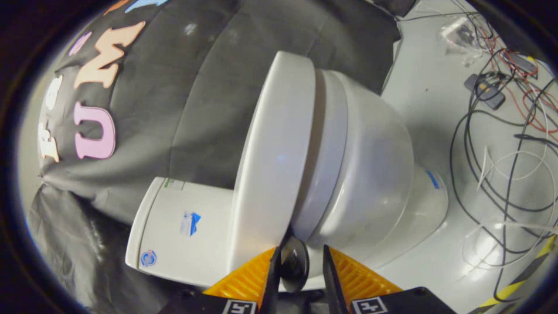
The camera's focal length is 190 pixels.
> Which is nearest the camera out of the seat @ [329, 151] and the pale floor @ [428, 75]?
seat
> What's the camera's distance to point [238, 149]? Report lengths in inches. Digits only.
28.3
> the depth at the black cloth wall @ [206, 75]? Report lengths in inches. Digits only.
23.5
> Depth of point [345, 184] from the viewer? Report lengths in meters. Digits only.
0.135
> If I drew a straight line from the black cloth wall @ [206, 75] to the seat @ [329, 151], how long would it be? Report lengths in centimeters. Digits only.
64.1
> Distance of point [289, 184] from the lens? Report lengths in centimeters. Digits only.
12.8
